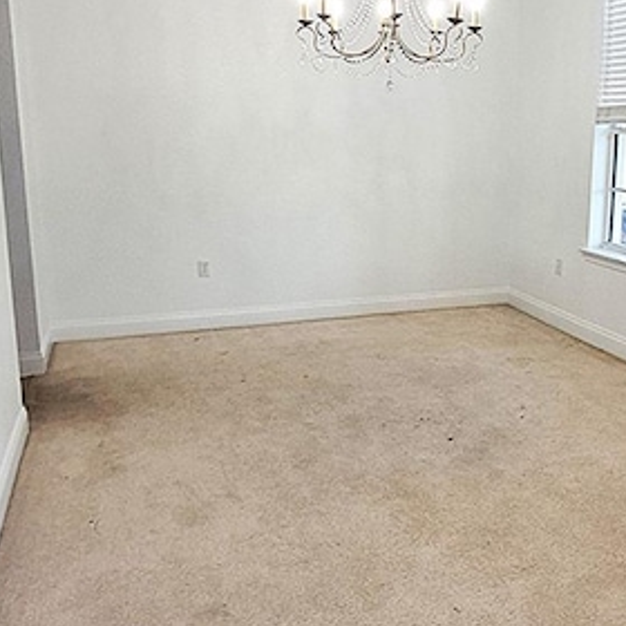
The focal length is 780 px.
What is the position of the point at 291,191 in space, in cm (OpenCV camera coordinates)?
(-11, -82, 529)

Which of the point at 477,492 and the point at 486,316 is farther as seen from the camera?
the point at 486,316

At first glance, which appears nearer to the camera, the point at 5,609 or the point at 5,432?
the point at 5,609

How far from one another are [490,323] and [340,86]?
190 centimetres

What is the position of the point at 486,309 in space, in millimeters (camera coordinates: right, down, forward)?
(1295, -28, 5675)

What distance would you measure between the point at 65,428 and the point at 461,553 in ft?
6.66

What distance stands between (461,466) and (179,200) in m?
2.76

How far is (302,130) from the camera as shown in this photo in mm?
5213

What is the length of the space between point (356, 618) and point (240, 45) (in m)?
3.76

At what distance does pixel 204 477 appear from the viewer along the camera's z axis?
3244 mm

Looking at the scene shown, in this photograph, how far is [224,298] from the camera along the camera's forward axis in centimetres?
536

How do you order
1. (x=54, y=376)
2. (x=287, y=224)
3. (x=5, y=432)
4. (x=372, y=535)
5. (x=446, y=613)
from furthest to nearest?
(x=287, y=224) > (x=54, y=376) > (x=5, y=432) > (x=372, y=535) > (x=446, y=613)

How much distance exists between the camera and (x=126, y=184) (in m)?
5.04

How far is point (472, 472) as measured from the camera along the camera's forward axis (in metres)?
3.13

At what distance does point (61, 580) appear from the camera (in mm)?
2611

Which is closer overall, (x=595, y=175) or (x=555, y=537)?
(x=555, y=537)

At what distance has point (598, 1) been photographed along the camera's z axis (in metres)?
4.40

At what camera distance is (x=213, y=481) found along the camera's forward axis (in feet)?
10.5

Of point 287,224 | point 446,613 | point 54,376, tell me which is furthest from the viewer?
point 287,224

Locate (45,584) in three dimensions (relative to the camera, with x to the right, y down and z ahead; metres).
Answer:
(-0.79, 0.82, 2.59)

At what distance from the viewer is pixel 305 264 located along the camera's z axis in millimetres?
5422

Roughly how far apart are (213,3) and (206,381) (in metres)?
2.34

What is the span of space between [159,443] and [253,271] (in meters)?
1.98
